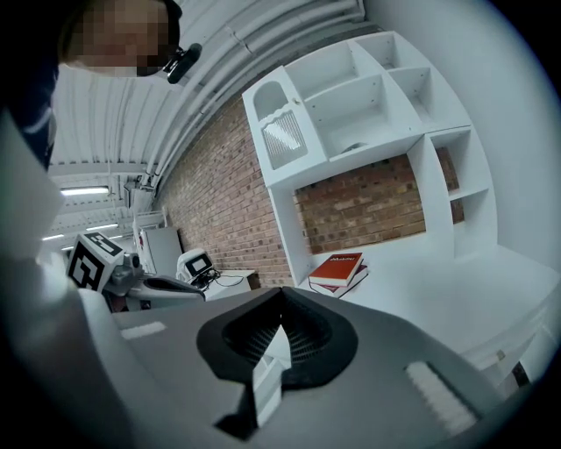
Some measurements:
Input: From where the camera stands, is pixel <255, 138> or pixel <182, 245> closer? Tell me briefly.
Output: For pixel <255, 138> versus pixel <182, 245>, closer to the camera is pixel <255, 138>.
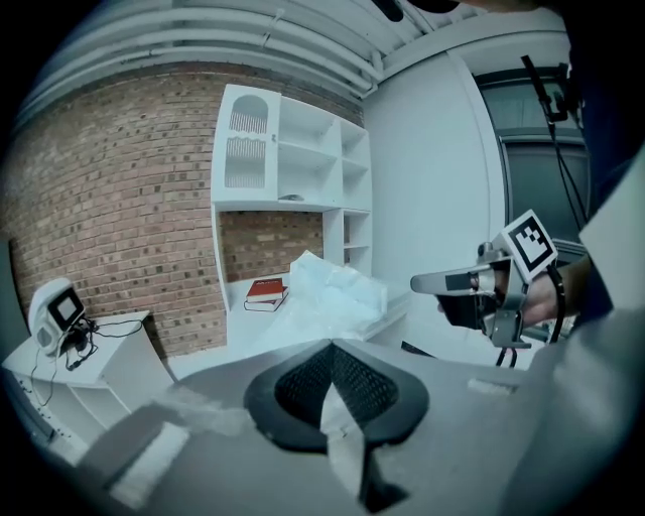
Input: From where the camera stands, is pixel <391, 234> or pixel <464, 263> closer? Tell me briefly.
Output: For pixel <391, 234> versus pixel <464, 263>, closer to the camera is pixel <464, 263>.
